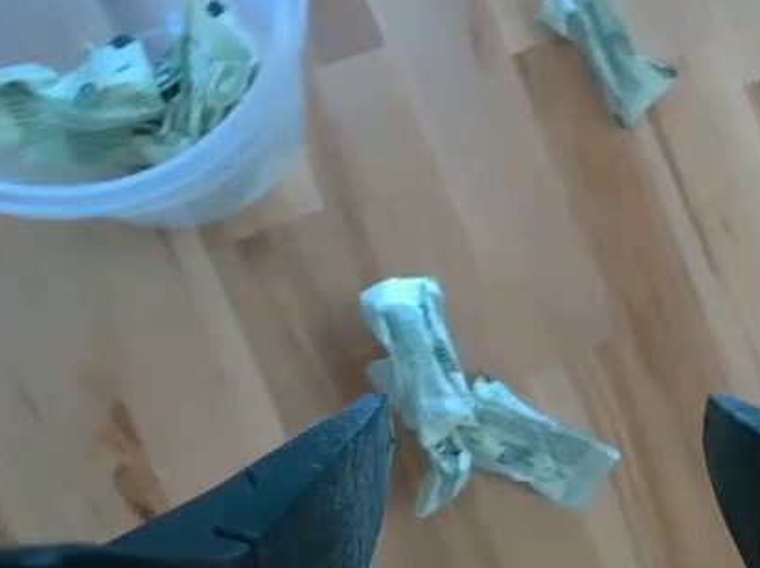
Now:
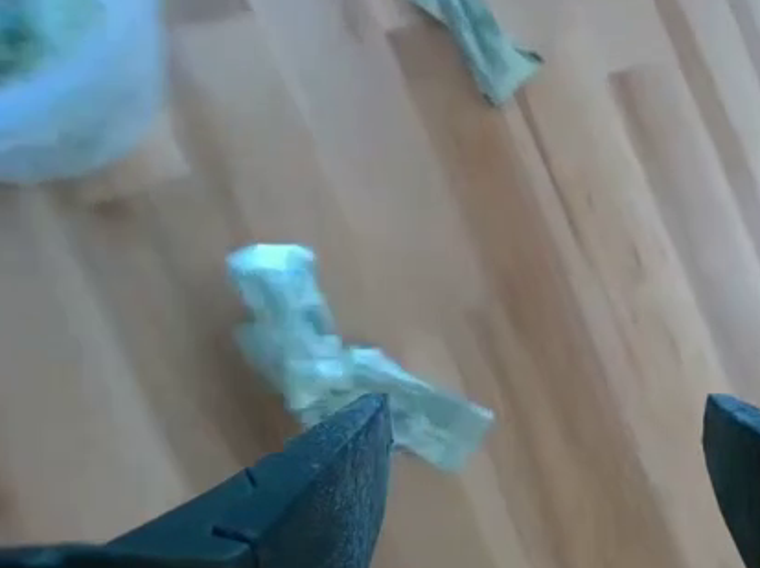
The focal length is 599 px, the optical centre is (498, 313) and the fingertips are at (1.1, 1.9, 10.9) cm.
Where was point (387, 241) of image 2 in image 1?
[513, 272]
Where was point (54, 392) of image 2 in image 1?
[207, 420]
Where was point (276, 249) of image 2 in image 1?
[407, 283]
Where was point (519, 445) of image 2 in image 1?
[645, 484]
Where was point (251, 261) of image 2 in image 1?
[383, 297]
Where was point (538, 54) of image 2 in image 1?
[673, 68]
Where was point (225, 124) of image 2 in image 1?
[356, 155]
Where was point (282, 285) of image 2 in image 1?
[412, 321]
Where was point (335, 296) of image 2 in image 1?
[460, 330]
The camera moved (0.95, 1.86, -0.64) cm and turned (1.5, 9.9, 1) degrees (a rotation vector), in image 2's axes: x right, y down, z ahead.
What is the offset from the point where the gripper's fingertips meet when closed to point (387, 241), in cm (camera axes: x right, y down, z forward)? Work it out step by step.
In image 1: (513, 272)
Lens distortion: small
Without the rotation = (513, 272) rotated by (-1.5, -9.9, -1) degrees = (408, 288)
Parallax in y = 288 − 241 = 47 px
Pixels from centre = 288 − 313 = -25 px
Depth = (focal length × move down − pixels from centre × move ahead) / parallax = (599 × 1.86 − (-25) × (-0.64)) / 47 = (1114.14 − 16) / 47 = 1098.14 / 47 = 23.4 cm
Right of the camera = (x − centre x) × depth / focal length = (387 − 498) × 23.4 / 599 = -4.3 cm
Down from the camera = (y − centre y) × depth / focal length = (241 − 313) × 23.4 / 599 = -2.8 cm
From the fingertips = (right, down, depth) − fingertips = (-4.3, -2.8, 23.4) − (1.1, 1.9, 10.9) = (-5.4, -4.7, 12.5) cm
Is that point where the fingertips would close? no
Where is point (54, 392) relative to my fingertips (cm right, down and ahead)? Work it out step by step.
In image 1: (207, 420)
Lens distortion: small
Without the rotation = (207, 420) rotated by (-1.5, -9.9, -1) degrees = (66, 456)
Parallax in y = 456 − 392 = 64 px
Pixels from centre = 456 − 313 = 143 px
Depth = (focal length × move down − pixels from centre × move ahead) / parallax = (599 × 1.86 − 143 × (-0.64)) / 64 = (1114.14 − (-91.52)) / 64 = 1205.66 / 64 = 18.8 cm
Right of the camera ≈ -14.2 cm
Down from the camera ≈ 2.5 cm
From the fingertips = (right, down, depth) − fingertips = (-14.2, 2.5, 18.8) − (1.1, 1.9, 10.9) = (-15.3, 0.6, 7.9) cm
Is that point where the fingertips would close? no
